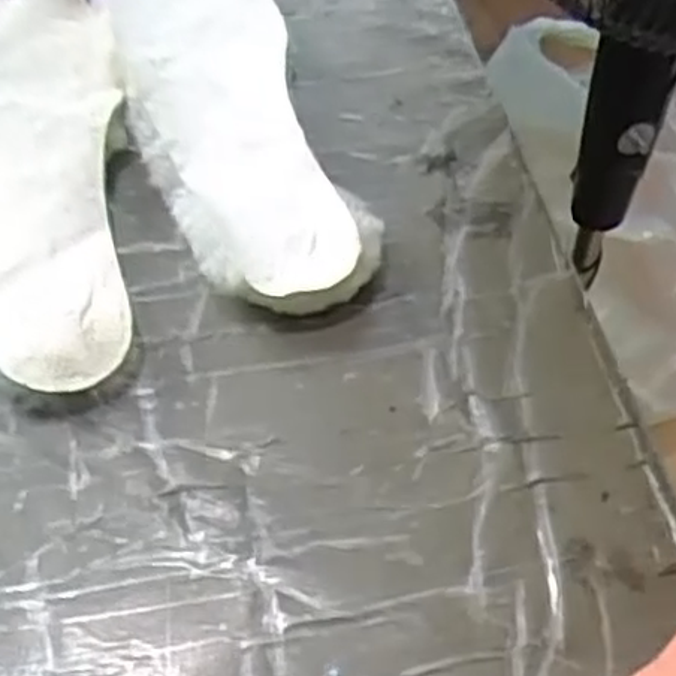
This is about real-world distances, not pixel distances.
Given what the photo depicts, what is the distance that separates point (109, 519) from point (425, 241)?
208 millimetres

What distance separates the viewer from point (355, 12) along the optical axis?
0.636 m

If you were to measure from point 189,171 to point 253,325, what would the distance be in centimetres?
8.6

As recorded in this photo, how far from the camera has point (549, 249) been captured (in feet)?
1.715

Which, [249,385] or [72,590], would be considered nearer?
[72,590]

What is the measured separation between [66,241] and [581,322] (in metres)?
0.246

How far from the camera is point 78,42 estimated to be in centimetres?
56.7

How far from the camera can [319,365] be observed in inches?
18.56

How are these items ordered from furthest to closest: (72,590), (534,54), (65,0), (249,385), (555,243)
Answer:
(534,54) > (65,0) > (555,243) > (249,385) > (72,590)

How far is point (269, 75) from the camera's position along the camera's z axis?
22.26 inches

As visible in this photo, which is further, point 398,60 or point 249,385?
point 398,60

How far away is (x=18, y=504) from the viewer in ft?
1.404

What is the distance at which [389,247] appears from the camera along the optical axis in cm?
51.6

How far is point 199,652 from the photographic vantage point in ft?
1.277

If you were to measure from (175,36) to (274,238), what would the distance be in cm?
14.4

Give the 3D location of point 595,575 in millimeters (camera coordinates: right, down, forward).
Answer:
(105, 97, 410)

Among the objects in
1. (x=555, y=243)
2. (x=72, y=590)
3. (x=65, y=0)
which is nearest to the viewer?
(x=72, y=590)

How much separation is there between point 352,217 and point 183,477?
15.4cm

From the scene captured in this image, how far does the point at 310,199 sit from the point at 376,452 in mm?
138

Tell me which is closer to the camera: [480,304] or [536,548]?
[536,548]

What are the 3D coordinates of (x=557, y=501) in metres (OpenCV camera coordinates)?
(0.093, 0.070, 0.432)

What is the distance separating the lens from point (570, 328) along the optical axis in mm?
492

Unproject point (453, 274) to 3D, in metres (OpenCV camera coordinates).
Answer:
(0.057, -0.031, 0.509)
